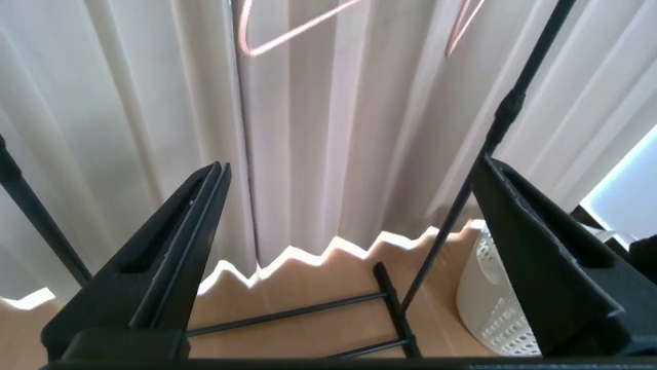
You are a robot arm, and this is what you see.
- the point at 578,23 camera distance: 0.81 m
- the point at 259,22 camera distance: 0.64 m
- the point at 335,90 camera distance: 0.80 m
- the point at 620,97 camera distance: 1.04 m
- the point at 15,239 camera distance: 0.89 m
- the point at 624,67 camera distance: 0.95 m
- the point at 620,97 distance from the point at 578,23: 0.41 m
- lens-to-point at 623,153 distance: 1.27 m
